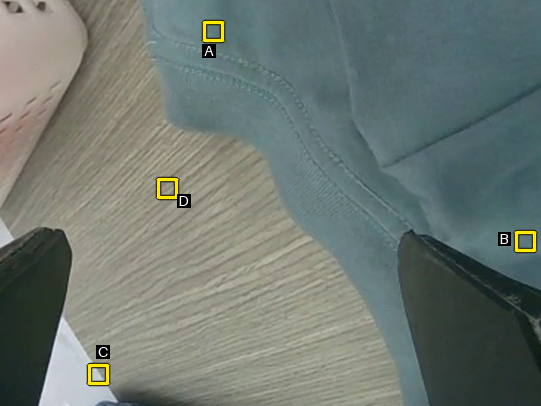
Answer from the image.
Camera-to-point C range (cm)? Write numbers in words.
thirty-seven centimetres

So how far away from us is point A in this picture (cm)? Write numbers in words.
twenty centimetres

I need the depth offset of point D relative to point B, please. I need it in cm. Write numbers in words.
eight centimetres

